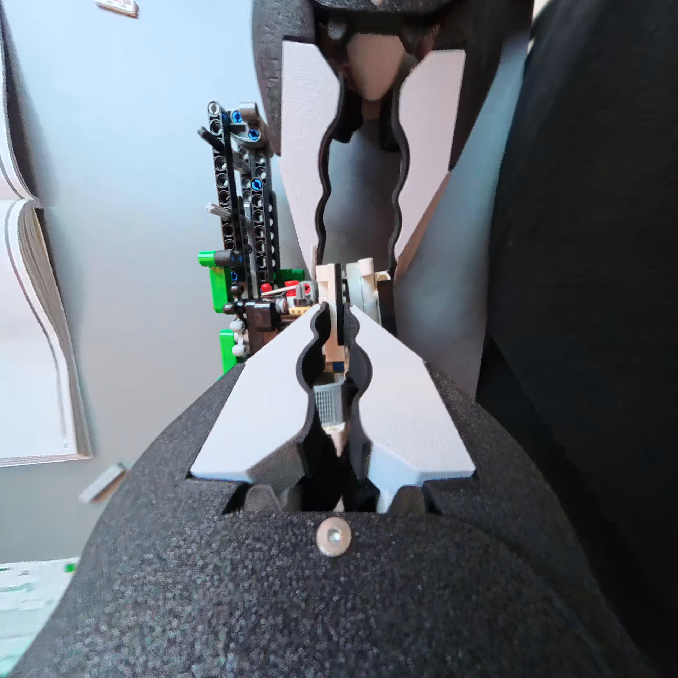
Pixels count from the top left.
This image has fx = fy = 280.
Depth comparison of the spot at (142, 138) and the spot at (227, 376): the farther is the spot at (142, 138).
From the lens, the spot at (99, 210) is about 202 mm away.
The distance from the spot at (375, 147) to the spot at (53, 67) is 220 mm.
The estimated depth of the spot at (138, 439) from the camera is 228 mm.
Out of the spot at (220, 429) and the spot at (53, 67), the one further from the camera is the spot at (53, 67).
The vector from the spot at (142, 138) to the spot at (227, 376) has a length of 212 mm.
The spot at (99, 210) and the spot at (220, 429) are 222 mm apart.
